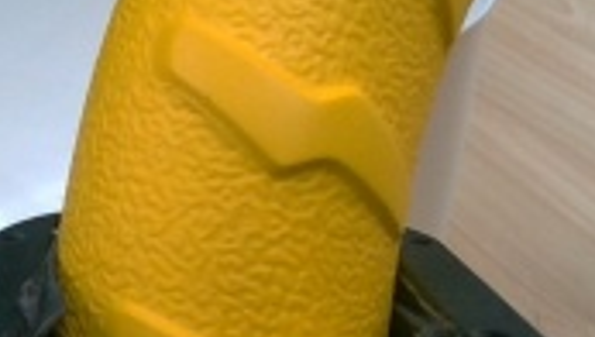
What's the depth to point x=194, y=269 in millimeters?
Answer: 74
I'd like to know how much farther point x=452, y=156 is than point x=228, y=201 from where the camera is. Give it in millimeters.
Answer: 246
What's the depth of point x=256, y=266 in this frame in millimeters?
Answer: 74
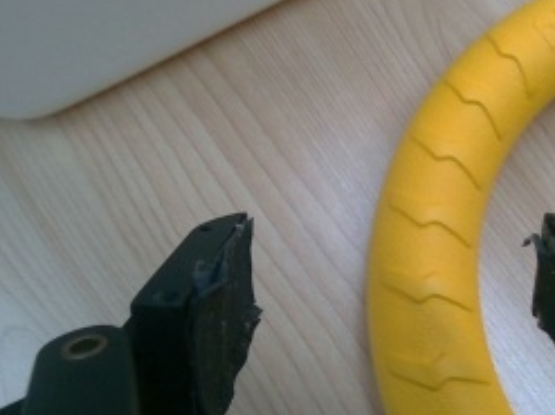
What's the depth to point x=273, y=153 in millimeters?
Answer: 219
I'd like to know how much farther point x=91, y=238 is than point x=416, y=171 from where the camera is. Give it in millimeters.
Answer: 53
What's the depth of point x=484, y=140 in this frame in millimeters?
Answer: 166
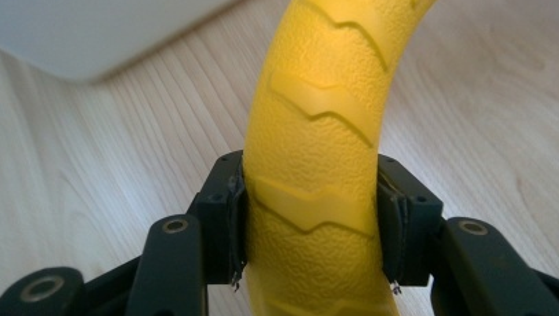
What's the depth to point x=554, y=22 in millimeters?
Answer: 169
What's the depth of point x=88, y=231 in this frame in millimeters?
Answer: 189
